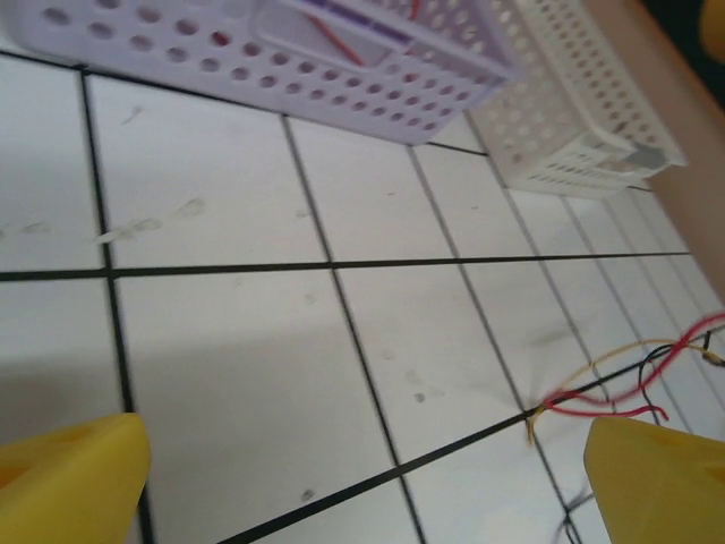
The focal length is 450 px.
closer: pixel (426,289) or pixel (587,246) = pixel (426,289)
pixel (305,307) camera depth = 20.4 centimetres
pixel (313,393) z distance from camera = 18.7 centimetres
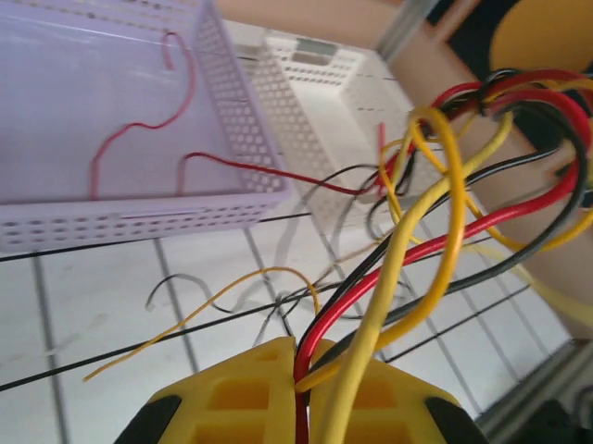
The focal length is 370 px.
closer: pixel (589,283) or pixel (72,66) = pixel (72,66)
pixel (211,326) camera depth = 34.1 centimetres
pixel (34,260) z distance from camera = 30.3 centimetres
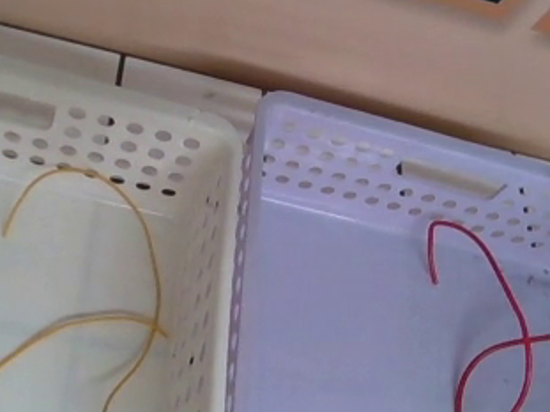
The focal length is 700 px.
closer: pixel (460,303) or pixel (34,75) = pixel (34,75)
pixel (366,188) camera depth = 42.3 centimetres
pixel (250,92) z distance from camera = 48.0 centimetres
